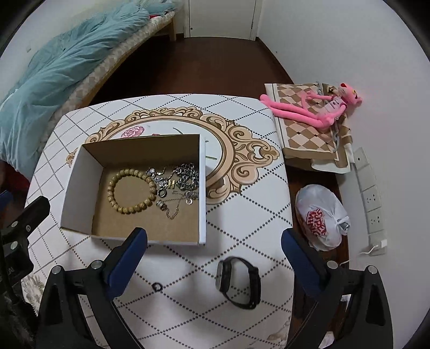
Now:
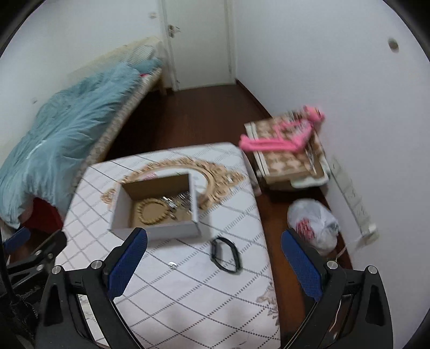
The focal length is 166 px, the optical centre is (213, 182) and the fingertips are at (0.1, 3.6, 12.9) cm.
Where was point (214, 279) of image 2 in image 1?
[218, 311]
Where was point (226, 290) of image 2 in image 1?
[232, 325]
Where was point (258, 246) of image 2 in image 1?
[286, 269]
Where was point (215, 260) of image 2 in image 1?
[224, 290]
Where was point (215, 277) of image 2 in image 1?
[219, 310]
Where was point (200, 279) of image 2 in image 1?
[197, 309]
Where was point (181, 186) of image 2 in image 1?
[179, 154]
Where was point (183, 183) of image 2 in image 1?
[184, 150]
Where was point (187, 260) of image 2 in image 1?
[179, 281]
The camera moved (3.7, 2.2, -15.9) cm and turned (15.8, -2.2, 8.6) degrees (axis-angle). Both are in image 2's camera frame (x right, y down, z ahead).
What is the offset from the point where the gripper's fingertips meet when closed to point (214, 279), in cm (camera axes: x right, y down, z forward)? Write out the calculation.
Same point in image 1: (218, 311)
Lens distortion: too large to triangulate
Depth ≈ 27.3 cm
Right of the camera ≈ 0.2 cm
Down from the camera ≈ 18.1 cm
From the fingertips = (right, down, depth) − fingertips = (0.2, 18.1, 27.3) − (0.1, 3.6, 12.9) = (0.1, 14.5, 14.4) cm
Between the fingers? no
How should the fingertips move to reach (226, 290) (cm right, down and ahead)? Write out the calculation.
Same point in image 1: (232, 325)
Lens distortion: too large to triangulate
Depth ≈ 25.7 cm
Right of the camera ≈ 2.4 cm
Down from the camera ≈ 19.7 cm
From the fingertips = (right, down, depth) − fingertips = (2.4, 19.7, 25.7) − (0.1, 3.6, 12.9) = (2.3, 16.1, 12.8) cm
Between the fingers? no
